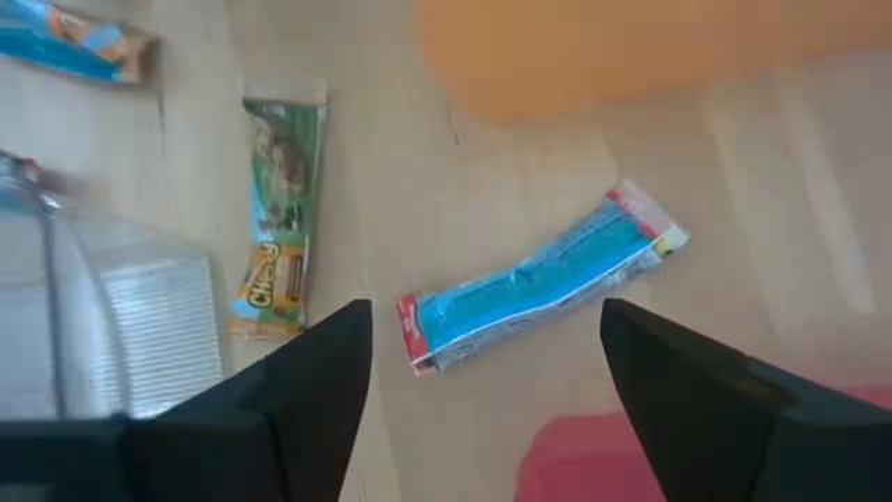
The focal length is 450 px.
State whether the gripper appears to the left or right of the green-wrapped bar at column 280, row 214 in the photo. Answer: Right.
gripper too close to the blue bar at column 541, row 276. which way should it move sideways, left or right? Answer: Left.
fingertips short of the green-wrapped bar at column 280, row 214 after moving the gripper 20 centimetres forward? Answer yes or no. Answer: No.
